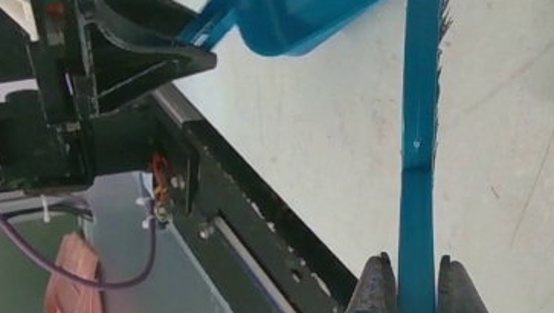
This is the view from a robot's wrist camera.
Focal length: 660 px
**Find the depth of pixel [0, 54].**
About 14.3 in from the camera.

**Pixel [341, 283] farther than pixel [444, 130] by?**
Pixel [341, 283] is 4.5 in farther back.

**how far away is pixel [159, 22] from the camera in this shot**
It's 16.5 in away.

